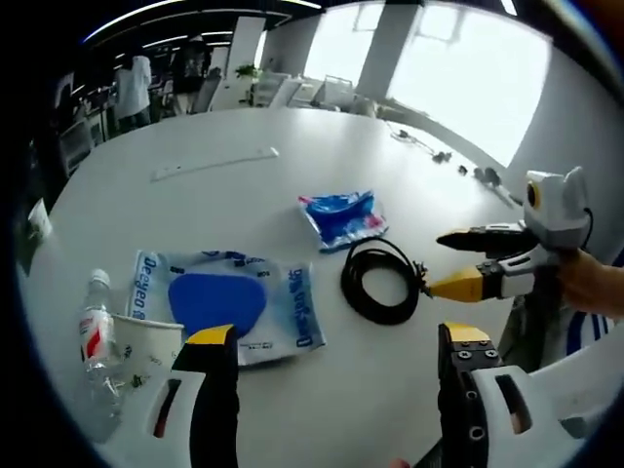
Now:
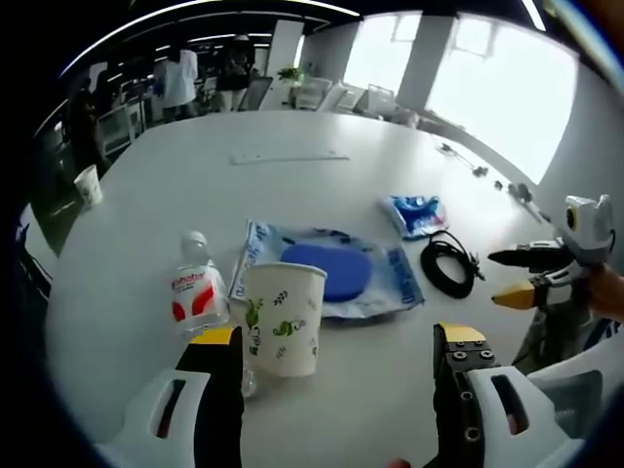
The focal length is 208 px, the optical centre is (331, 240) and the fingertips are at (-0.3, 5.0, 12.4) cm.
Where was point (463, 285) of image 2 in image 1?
[400, 307]
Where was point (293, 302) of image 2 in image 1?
[139, 357]
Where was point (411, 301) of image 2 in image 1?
[309, 344]
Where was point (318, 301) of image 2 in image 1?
[164, 356]
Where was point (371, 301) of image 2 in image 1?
[259, 344]
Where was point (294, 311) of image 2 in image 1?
[140, 366]
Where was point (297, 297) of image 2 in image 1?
[141, 353]
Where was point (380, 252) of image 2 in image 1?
[279, 275]
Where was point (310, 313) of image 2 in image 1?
[154, 369]
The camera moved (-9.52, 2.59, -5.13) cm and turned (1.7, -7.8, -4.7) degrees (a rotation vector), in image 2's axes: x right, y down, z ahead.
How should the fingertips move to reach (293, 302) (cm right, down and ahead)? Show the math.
In image 1: (139, 357)
Lens distortion: too large to triangulate
Depth ≈ 13.8 cm
Right of the camera ≈ -2.7 cm
Down from the camera ≈ 4.3 cm
Offset = (right, down, depth) - fingertips = (-2.7, 4.3, 13.8) - (-0.3, 5.0, 12.4) = (-2.4, -0.7, 1.4) cm
If I closed now, would that point be between the fingertips? maybe
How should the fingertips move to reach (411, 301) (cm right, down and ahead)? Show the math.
In image 1: (309, 344)
Lens distortion: too large to triangulate
Depth ≈ 21.4 cm
Right of the camera ≈ 9.0 cm
Down from the camera ≈ 6.9 cm
Offset = (right, down, depth) - fingertips = (9.0, 6.9, 21.4) - (-0.3, 5.0, 12.4) = (9.3, 1.9, 9.0) cm
If I closed now, would that point be between the fingertips? no
